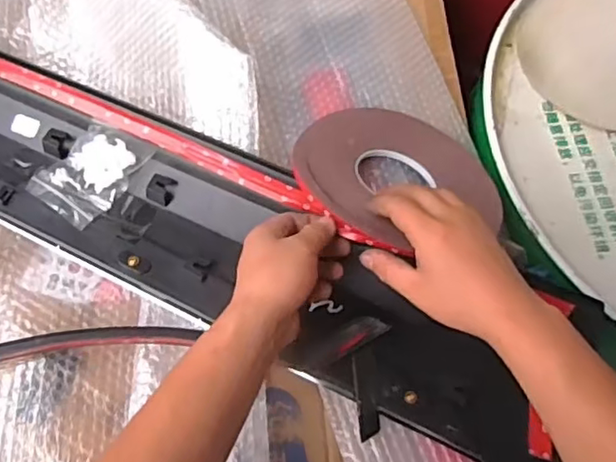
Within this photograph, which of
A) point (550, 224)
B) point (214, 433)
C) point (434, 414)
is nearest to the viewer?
point (214, 433)

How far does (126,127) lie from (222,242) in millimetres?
148

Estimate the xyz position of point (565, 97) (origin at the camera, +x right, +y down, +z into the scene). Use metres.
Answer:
(0.265, -0.139, 0.657)

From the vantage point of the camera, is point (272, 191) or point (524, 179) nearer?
point (272, 191)

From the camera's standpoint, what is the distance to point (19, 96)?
58.9 cm

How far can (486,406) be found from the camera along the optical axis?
1.675 ft

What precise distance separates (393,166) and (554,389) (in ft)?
0.878

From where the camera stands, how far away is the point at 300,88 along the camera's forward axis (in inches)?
24.71

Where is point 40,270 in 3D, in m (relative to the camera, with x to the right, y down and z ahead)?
(-0.259, 0.039, 0.553)

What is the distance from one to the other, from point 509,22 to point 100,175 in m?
0.478

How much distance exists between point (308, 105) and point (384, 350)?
0.260 metres

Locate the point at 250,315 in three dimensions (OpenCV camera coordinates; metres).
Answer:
(-0.039, 0.056, 0.401)

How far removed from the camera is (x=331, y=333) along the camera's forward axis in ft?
1.747

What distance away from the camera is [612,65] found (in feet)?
2.008

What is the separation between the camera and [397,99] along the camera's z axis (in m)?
0.654

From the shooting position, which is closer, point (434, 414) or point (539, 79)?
point (434, 414)

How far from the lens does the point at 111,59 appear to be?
0.623 metres

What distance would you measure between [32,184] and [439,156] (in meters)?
0.401

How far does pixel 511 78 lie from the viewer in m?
0.678

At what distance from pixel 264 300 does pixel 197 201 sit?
0.606 ft

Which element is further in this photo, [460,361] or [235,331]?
[460,361]

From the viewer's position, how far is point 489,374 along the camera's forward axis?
0.510m

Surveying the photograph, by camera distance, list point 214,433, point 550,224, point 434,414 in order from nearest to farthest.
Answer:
point 214,433 → point 434,414 → point 550,224
